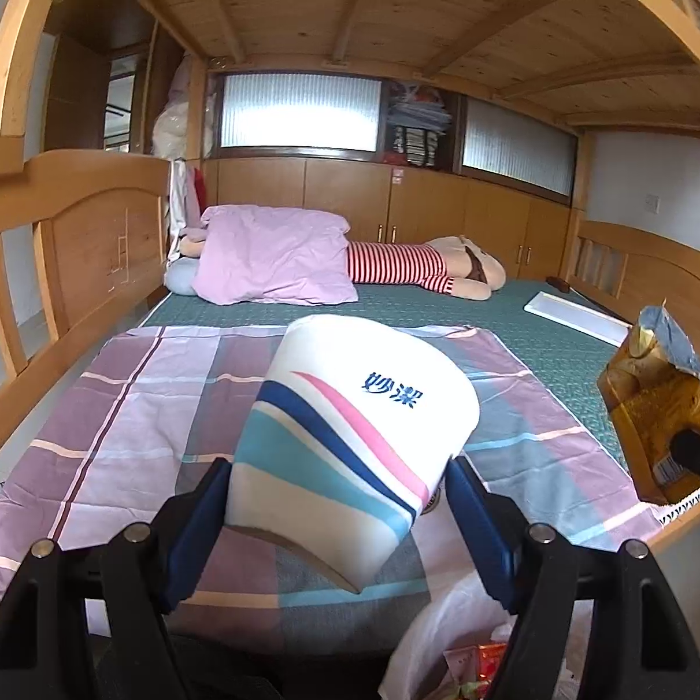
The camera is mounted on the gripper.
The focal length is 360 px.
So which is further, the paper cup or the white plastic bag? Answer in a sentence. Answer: It would be the white plastic bag.
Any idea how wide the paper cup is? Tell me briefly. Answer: Around 6.5 centimeters across.
